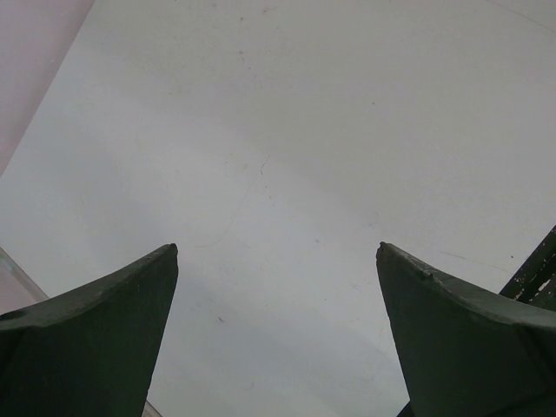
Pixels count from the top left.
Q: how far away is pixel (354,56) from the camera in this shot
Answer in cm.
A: 41.5
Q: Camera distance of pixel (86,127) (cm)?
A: 52.7
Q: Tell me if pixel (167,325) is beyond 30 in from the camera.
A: Nope.
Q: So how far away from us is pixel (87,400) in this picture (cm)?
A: 8.1
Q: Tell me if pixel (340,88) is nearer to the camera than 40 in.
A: Yep.
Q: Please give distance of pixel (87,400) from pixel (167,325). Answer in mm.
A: 429
